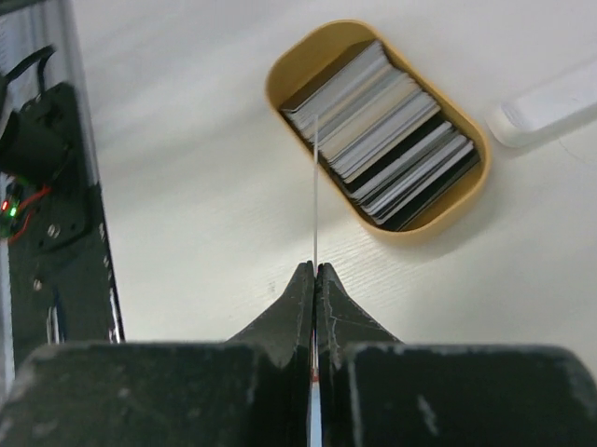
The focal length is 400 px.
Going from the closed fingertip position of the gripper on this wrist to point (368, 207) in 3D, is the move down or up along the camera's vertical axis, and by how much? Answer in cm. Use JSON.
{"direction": "up", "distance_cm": 2.9}

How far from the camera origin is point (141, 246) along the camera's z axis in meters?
0.381

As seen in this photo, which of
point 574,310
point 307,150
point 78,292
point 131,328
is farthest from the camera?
point 78,292

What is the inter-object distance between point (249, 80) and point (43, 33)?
0.329 m

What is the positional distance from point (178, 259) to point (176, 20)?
277mm

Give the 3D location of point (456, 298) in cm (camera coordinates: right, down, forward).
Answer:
(11.0, 5.2, 27.4)

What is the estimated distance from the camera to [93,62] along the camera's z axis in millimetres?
483

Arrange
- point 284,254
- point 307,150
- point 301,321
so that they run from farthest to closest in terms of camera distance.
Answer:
point 284,254
point 307,150
point 301,321

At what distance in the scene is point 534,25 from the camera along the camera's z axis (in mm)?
309

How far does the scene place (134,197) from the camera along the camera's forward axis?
401mm

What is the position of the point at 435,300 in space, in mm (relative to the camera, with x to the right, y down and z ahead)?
(96, 54, 278)

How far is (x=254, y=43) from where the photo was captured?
40.6cm

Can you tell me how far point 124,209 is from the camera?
1.317 ft

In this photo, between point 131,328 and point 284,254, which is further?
point 131,328

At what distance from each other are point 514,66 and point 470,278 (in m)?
0.172

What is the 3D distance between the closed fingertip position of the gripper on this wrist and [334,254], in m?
0.166

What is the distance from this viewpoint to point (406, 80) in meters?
0.292

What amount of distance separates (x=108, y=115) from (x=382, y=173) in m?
0.324

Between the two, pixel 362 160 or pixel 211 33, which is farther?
pixel 211 33

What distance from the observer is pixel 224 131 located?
386 millimetres

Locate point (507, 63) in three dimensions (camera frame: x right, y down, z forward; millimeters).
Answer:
(165, -126, 308)

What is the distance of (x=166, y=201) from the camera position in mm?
386

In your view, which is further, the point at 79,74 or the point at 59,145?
the point at 79,74

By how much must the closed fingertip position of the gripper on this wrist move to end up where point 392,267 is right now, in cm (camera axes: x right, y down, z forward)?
(6.3, 1.5, 14.6)

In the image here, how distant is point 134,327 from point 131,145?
0.185 meters

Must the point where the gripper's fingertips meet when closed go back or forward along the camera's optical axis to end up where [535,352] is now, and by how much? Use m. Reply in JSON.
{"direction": "back", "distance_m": 0.117}

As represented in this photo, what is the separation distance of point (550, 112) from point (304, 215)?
0.194m
